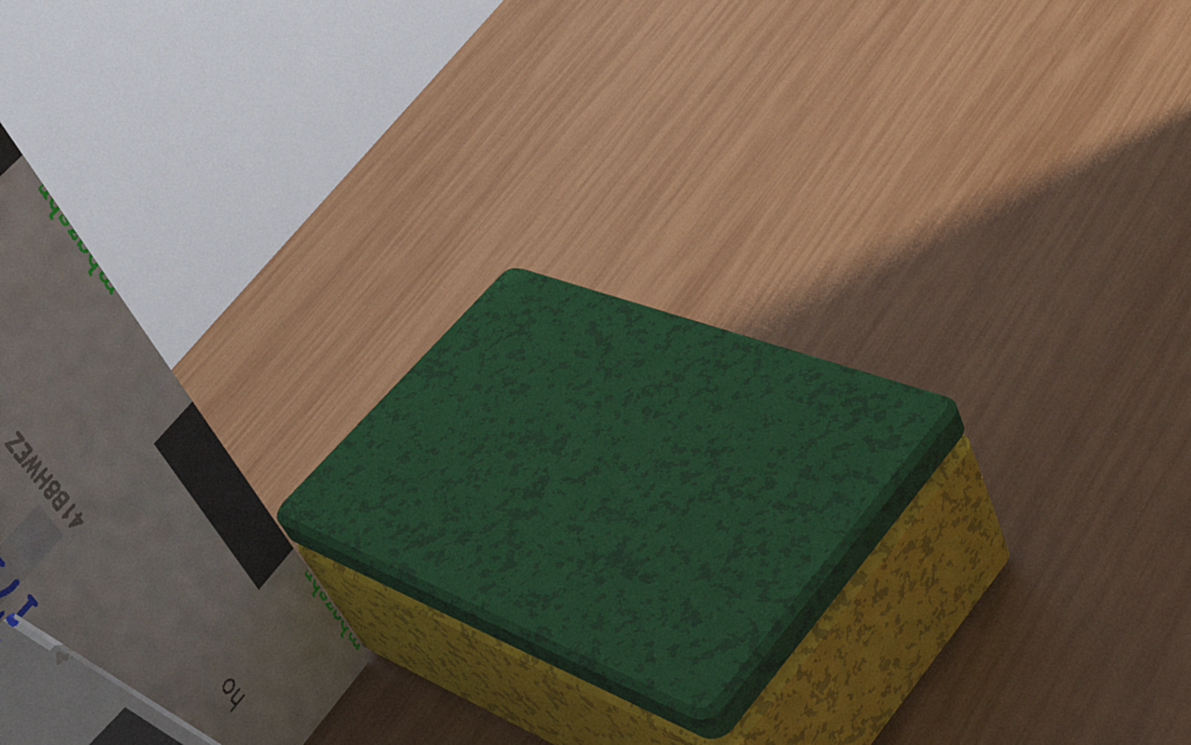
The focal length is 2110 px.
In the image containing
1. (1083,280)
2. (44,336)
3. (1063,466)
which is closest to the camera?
(44,336)

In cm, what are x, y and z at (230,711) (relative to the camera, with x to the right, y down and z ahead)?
(-5.3, 4.9, 30.5)

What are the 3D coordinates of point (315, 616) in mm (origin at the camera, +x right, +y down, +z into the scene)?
(-42, 36, 315)

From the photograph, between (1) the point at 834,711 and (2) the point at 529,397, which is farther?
(2) the point at 529,397

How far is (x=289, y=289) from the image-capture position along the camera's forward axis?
408 mm

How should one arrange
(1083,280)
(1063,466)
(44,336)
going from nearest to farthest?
(44,336) < (1063,466) < (1083,280)

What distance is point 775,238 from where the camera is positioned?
0.364 m

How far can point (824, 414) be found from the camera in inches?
11.04

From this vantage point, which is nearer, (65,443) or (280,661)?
(65,443)

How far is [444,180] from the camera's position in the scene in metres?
0.415

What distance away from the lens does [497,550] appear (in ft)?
0.934

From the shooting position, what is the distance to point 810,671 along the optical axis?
10.38 inches

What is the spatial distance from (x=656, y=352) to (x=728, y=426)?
0.021 m

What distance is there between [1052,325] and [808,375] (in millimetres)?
56

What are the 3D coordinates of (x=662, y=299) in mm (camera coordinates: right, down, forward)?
(11, -13, 364)

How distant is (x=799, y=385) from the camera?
28.6 centimetres

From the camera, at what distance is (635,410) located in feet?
0.968

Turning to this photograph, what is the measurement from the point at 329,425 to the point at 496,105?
8.8 cm

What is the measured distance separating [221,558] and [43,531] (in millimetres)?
31

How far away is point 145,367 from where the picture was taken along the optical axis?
0.282 metres

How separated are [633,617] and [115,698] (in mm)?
67

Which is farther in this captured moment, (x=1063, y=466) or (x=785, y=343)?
(x=785, y=343)

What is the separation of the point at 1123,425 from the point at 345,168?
41.6cm
